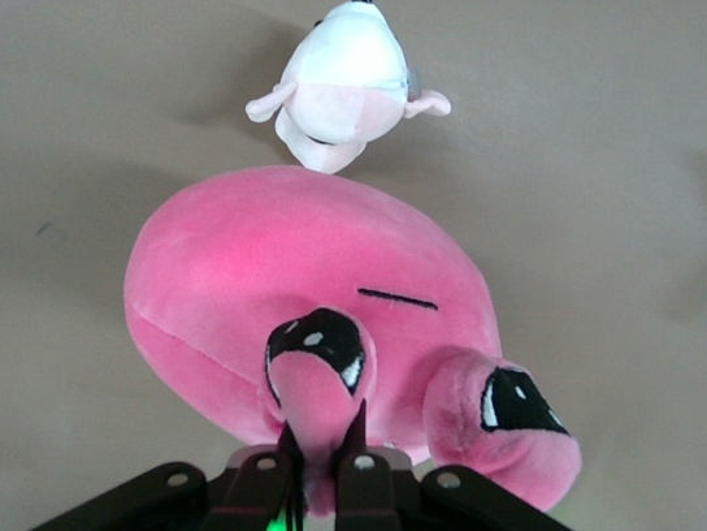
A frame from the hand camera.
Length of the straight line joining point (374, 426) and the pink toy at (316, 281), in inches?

2.3 in

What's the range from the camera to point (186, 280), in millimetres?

202 mm

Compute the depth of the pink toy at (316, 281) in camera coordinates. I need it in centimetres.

20.2 cm

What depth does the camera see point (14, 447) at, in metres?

0.564 m

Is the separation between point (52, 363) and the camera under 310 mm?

No

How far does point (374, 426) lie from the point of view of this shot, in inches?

7.4 in

